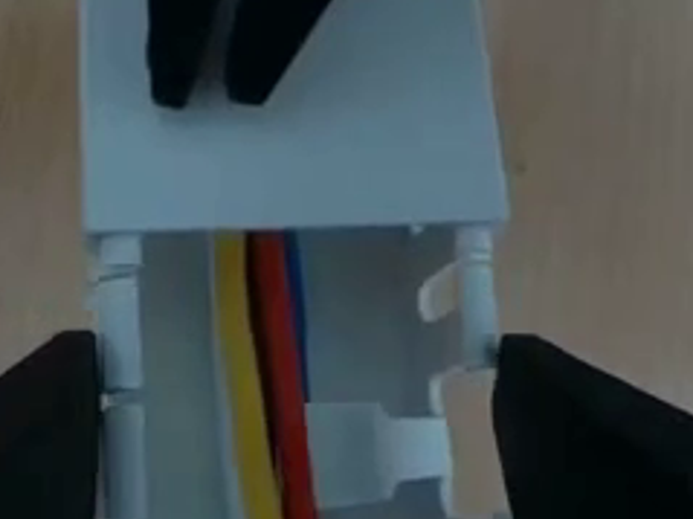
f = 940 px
the spot at pixel 439,500 depth from viewpoint: 13.1 cm
camera range to the spot at pixel 366,68: 11.5 cm
the spot at pixel 62,271 depth: 14.8 cm
depth reading for the spot at pixel 433,24: 11.8 cm
